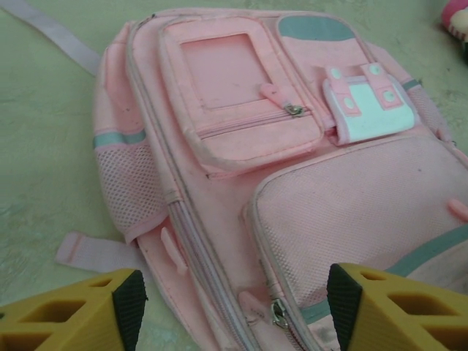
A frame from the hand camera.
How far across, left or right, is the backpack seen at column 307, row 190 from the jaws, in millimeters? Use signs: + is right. +52
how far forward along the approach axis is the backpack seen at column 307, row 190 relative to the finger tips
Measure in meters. 0.117
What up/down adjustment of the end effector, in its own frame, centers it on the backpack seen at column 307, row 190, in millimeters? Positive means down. +31
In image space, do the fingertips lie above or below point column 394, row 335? above
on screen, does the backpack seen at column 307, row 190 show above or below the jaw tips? above
